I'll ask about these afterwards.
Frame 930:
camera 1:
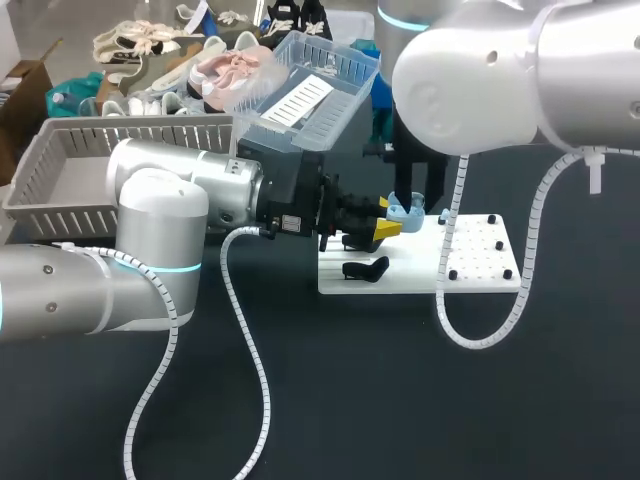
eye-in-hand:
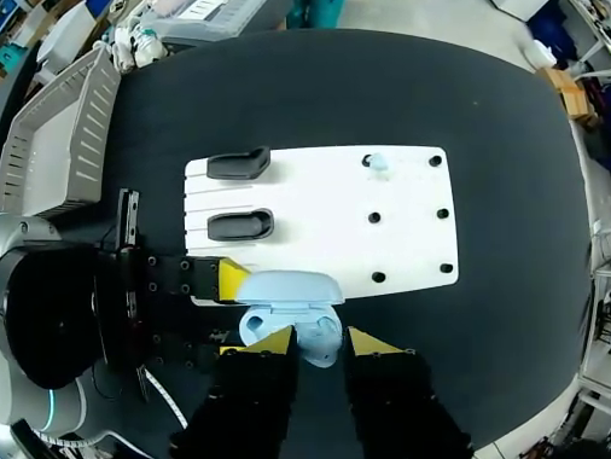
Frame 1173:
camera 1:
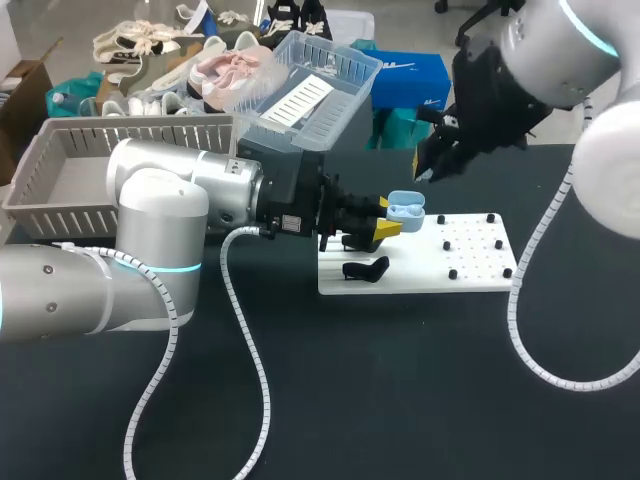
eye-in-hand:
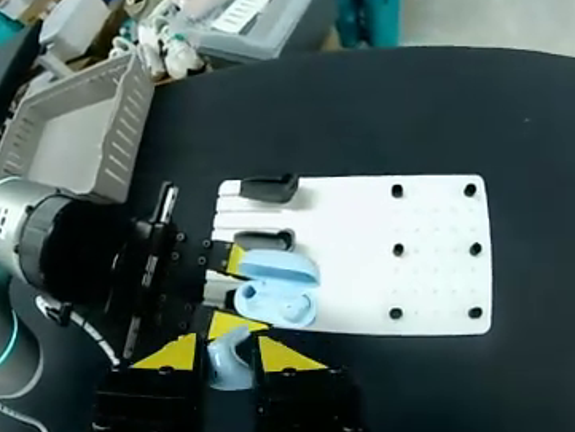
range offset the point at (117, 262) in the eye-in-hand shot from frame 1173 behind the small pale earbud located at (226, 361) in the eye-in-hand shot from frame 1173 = 121 mm.
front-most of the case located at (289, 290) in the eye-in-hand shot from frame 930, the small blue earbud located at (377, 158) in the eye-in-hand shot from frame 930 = The case.
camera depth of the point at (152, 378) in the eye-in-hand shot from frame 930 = 246 mm.
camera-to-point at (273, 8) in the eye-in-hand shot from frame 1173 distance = 648 mm.
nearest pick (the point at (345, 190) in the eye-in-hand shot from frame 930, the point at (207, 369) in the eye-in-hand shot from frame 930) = The point at (207, 369) in the eye-in-hand shot from frame 930.
